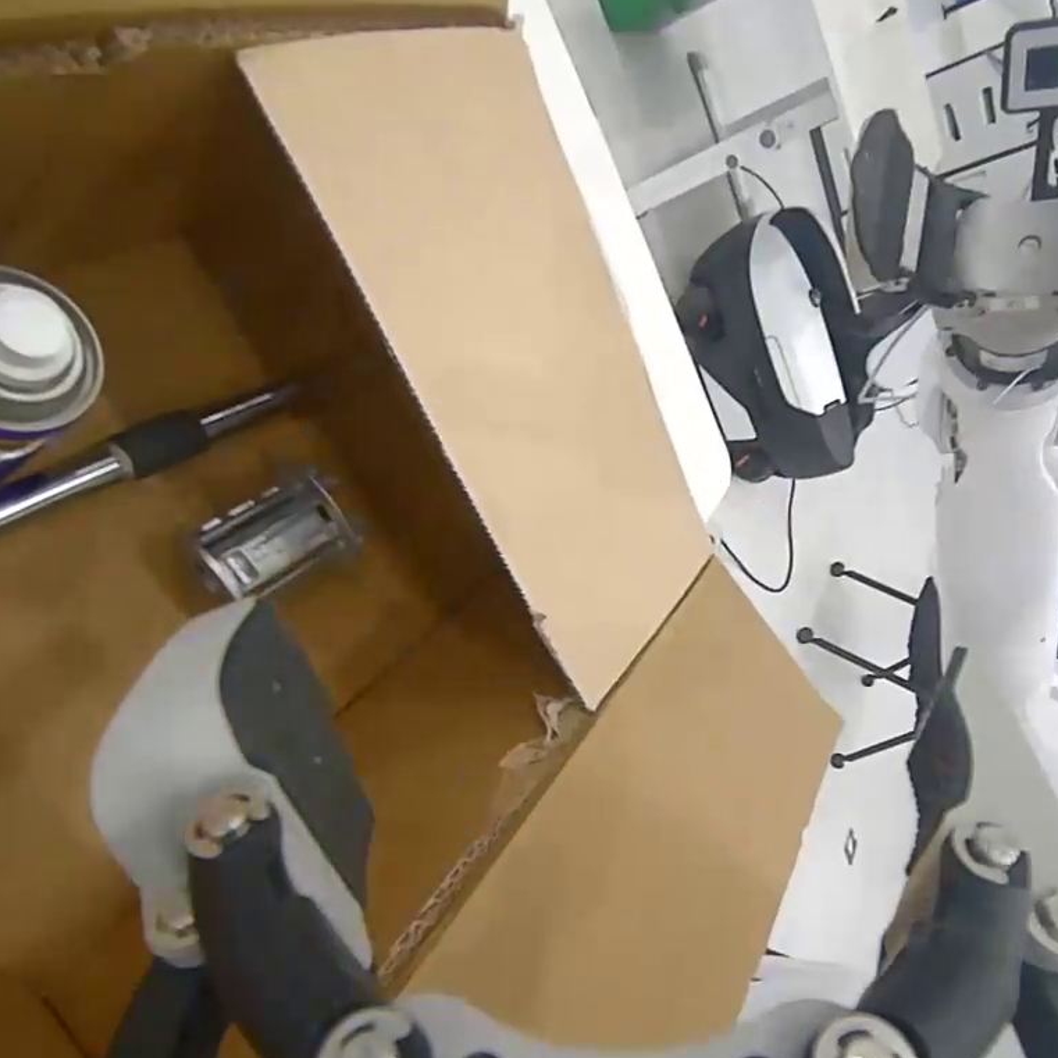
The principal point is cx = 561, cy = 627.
how far is the short metal cylinder from the camera along each axis (x right, y down, z forward)? give three numbers in centimeters.
=> (-14.4, -3.0, 27.8)
